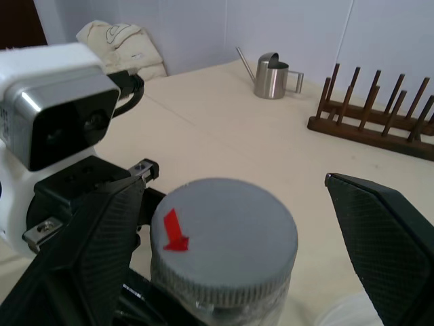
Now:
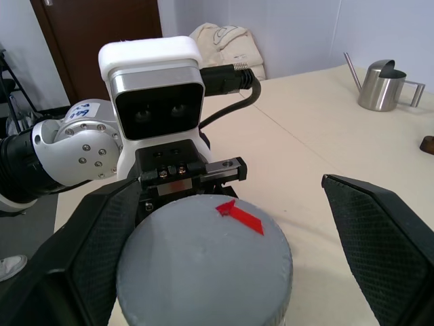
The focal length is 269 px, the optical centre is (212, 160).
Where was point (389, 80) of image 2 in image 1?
[276, 70]
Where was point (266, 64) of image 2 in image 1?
[165, 62]
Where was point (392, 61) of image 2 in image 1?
[276, 54]
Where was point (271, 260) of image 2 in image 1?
moved
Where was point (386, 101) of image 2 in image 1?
[277, 89]
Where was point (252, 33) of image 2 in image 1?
[147, 31]
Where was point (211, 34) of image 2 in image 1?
[102, 32]
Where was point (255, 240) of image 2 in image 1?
moved
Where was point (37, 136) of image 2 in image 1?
out of view
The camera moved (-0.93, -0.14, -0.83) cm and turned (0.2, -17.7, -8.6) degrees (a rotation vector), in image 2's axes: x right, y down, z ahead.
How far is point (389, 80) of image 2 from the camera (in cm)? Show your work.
Match in image 1: (276, 70)
Lens distortion: small
With the camera's turn undone = (276, 70) rotated by (-0.2, 17.7, 8.6) degrees = (389, 77)
Parallax in y = 77 - 80 = -3 px, too small to triangulate
Depth ≈ 50.8 cm
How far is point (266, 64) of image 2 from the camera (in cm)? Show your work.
Match in image 1: (165, 62)
Lens distortion: small
With the camera's turn undone = (165, 62) rotated by (-0.2, 17.7, 8.6) degrees = (264, 63)
Parallax in x = 264 - 266 = -2 px, too small to triangulate
Depth ≈ 111.0 cm
